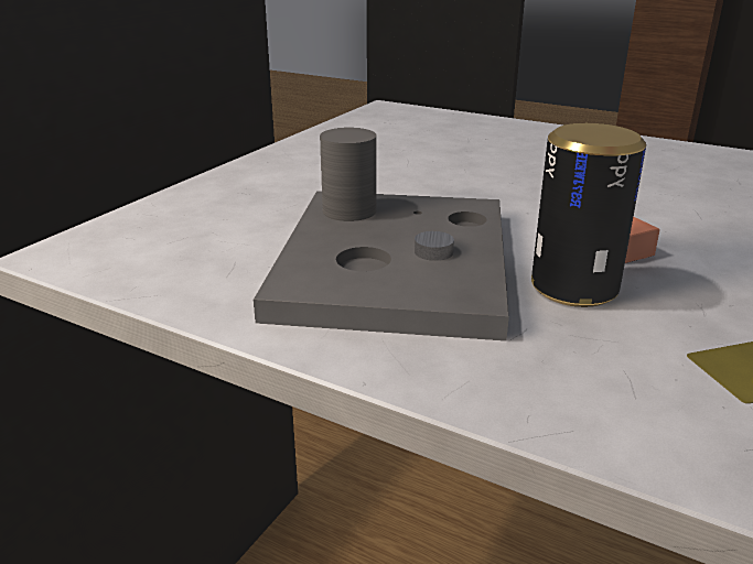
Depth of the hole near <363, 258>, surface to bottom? roughly 1.0 cm
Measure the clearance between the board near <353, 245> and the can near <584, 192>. roughly 2.2 cm
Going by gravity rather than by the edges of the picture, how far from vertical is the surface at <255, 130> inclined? roughly 0 deg
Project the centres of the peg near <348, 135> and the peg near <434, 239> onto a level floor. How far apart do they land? roughly 11.1 cm
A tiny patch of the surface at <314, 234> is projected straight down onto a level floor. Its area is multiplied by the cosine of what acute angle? roughly 0 deg
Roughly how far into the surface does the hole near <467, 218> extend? roughly 1.0 cm
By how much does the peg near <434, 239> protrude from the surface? roughly 1.1 cm
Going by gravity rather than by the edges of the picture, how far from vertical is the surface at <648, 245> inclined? roughly 0 deg
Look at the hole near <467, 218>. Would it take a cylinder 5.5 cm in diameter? nope
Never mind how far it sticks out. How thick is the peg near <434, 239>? roughly 3.1 cm
